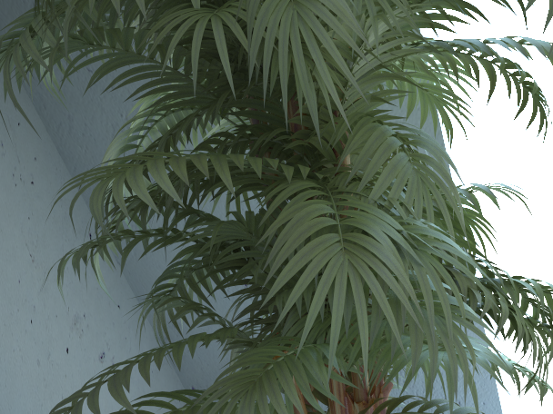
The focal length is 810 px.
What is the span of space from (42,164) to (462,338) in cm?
180

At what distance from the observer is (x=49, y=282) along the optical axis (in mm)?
2322

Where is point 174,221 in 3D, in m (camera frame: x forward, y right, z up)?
(1.23, -0.15, -0.02)

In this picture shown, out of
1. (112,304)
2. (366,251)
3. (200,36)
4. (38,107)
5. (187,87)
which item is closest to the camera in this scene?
(366,251)

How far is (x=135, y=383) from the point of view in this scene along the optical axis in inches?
105

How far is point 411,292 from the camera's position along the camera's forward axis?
0.76 meters

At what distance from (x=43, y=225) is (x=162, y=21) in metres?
1.54

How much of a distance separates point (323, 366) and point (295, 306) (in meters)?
0.16

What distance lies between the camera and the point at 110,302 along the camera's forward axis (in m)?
2.59

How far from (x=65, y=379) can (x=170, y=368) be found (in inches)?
24.3

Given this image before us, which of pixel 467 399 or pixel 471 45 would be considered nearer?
pixel 471 45

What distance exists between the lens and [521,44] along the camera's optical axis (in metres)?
1.18

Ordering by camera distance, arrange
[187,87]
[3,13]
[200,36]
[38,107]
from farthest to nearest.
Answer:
1. [38,107]
2. [3,13]
3. [187,87]
4. [200,36]

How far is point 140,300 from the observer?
2746 millimetres

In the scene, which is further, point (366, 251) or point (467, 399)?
point (467, 399)

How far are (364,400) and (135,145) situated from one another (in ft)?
1.98

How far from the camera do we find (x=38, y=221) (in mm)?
2316

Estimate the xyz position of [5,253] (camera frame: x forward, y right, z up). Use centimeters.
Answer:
(217, -70, -12)

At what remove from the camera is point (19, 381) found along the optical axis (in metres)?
2.15

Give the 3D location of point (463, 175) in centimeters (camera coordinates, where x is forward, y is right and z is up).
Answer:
(248, 58, 10)

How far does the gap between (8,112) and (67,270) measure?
1.57ft

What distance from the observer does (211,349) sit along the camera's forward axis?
111 inches

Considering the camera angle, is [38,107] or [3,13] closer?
[3,13]
